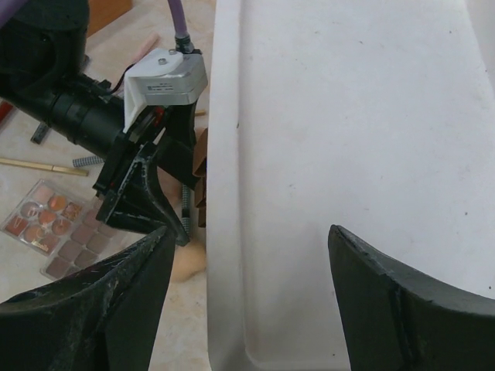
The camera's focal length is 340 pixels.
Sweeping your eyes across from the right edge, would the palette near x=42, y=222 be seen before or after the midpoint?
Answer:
after
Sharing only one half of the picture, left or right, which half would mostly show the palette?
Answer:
left
